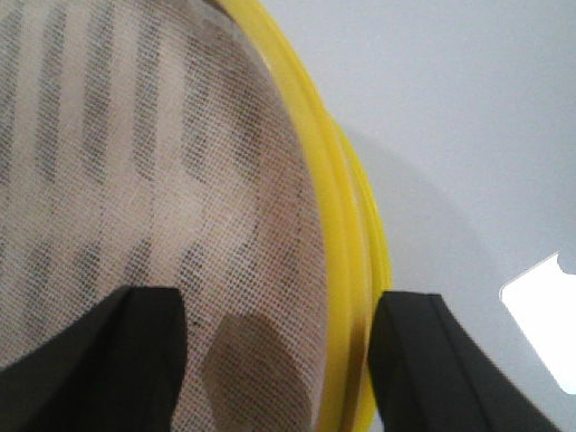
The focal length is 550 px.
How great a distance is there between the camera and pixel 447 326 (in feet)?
0.329

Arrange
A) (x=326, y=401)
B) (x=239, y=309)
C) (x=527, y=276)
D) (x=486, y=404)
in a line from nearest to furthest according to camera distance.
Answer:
(x=486, y=404)
(x=326, y=401)
(x=239, y=309)
(x=527, y=276)

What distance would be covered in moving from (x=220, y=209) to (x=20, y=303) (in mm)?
66

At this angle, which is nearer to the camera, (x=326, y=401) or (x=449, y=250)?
(x=326, y=401)

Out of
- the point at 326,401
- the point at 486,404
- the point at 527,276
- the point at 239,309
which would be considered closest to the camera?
the point at 486,404

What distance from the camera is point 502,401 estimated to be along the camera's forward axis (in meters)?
0.079

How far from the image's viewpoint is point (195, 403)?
145 mm

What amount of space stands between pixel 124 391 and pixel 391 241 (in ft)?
0.578

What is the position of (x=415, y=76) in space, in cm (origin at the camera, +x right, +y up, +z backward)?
(5.6, 6.2, -24.2)

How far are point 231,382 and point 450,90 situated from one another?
163 mm

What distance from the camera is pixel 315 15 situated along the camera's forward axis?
0.807ft

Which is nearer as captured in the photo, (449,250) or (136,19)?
(136,19)

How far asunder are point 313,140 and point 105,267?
73mm

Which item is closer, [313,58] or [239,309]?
[239,309]

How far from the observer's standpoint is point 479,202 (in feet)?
0.783

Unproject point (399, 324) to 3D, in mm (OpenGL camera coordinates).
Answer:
(20, -20, -100)

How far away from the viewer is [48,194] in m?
0.159

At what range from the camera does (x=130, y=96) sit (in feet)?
0.507

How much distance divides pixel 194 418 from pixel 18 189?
3.28 inches

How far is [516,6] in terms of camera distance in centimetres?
23.9

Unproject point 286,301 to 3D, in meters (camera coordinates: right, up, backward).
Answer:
(0.000, -0.021, -0.137)

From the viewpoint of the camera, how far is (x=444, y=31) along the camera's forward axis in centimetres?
24.1
